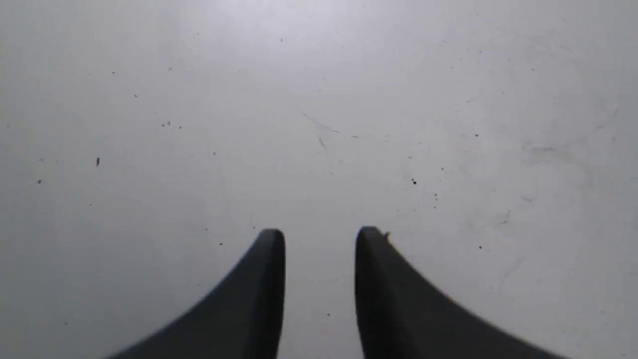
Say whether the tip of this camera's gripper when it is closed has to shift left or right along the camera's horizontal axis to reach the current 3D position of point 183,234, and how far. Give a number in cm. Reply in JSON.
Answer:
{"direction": "left", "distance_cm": 6.8}

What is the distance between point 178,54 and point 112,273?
116 millimetres

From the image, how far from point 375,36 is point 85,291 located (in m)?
0.20

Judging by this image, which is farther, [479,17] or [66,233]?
[479,17]

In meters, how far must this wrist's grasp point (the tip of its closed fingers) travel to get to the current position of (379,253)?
0.03

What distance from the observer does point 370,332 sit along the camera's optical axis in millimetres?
98

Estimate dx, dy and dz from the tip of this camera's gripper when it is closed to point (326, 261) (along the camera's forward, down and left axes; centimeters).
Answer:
(11.1, 2.7, -0.5)

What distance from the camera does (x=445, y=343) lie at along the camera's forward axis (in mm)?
65

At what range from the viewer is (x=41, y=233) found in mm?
222

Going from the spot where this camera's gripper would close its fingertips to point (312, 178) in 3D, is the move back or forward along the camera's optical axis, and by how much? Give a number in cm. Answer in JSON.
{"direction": "forward", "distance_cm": 11.5}

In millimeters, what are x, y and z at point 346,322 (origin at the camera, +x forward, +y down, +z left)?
(230, 86, -17)

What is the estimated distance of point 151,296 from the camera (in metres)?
0.22

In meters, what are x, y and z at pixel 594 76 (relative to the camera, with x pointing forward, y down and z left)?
(0.255, -0.044, -0.158)

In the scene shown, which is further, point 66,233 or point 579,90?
point 579,90

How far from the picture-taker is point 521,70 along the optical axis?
0.25m

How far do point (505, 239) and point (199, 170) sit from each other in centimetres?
16.6

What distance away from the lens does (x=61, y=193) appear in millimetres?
225

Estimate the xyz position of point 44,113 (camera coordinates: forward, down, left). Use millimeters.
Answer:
(228, -20, 136)

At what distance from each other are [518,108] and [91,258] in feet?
0.78

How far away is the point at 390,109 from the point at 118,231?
153mm

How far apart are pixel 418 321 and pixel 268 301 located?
29mm

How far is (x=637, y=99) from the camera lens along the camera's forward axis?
0.840 feet

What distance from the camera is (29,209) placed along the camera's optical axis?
223 mm

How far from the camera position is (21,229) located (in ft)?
0.73
